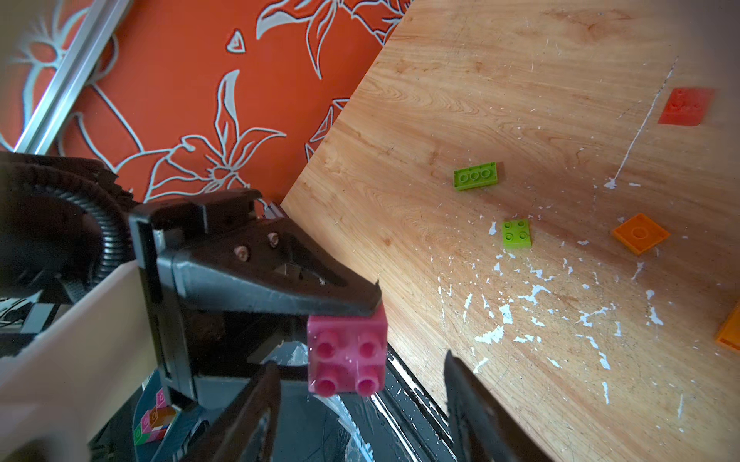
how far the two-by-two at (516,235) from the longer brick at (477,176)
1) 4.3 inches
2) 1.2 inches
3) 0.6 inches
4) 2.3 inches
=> 1) 4.3 inches
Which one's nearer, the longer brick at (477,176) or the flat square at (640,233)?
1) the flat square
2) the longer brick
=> 1) the flat square
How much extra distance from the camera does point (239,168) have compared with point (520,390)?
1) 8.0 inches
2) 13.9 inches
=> 2) 13.9 inches
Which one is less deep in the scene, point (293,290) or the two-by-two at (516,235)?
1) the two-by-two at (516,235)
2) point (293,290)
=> 2) point (293,290)
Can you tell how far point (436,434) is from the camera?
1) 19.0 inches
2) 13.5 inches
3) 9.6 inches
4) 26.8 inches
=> 2) 13.5 inches
